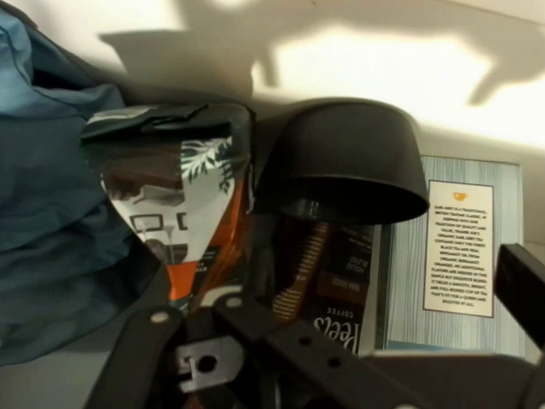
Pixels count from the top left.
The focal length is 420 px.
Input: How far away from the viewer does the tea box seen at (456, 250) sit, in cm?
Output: Looks like 24.2 centimetres.
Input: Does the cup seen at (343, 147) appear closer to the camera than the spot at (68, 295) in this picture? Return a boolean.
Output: True
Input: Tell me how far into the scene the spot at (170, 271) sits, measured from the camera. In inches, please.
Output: The spot at (170, 271) sits about 5.8 inches away.
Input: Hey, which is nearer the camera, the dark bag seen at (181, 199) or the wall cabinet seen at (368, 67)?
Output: That's the dark bag.
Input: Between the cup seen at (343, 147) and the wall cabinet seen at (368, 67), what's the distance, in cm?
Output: 3.8 centimetres
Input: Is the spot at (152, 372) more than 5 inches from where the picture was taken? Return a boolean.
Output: False
